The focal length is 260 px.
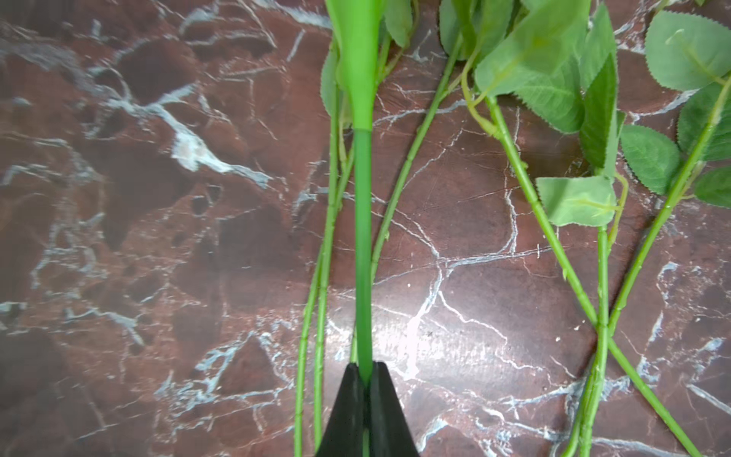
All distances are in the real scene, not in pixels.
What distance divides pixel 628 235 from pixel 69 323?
39.1 cm

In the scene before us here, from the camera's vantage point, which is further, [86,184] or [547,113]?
[86,184]

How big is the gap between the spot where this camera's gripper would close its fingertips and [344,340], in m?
0.088

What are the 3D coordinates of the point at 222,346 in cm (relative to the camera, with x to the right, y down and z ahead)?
(-9.9, 7.7, 17.7)

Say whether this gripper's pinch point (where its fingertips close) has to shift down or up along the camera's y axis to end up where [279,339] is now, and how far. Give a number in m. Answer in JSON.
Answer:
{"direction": "down", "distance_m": 0.022}

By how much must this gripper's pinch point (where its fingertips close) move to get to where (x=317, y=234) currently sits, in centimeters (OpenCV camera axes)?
(-3.2, -4.6, 7.9)

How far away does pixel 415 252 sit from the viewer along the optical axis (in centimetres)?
17.7

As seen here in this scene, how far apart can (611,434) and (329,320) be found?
221 millimetres

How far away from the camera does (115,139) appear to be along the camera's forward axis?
16.9 centimetres

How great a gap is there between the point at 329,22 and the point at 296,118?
0.062m

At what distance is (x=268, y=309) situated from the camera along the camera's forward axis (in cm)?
17.6

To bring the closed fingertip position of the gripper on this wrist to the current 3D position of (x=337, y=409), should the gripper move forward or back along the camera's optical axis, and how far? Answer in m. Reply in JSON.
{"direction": "back", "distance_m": 0.025}

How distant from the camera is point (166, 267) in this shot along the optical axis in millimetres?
174

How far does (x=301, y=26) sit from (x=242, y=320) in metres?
0.188

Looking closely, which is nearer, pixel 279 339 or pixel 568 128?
pixel 568 128

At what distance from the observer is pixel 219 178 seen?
17.1 centimetres

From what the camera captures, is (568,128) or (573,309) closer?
(568,128)

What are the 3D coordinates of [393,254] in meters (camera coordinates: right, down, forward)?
(0.020, 0.018, 0.177)

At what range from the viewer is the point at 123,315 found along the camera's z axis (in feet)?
0.572

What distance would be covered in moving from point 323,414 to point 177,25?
26.4cm

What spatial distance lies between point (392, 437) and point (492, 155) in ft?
0.551

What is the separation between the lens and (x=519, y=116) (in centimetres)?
17.4

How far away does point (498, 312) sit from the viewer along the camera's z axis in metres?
0.181

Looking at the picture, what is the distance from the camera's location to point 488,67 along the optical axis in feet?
0.449

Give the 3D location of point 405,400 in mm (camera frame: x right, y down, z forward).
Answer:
(29, 115, 182)
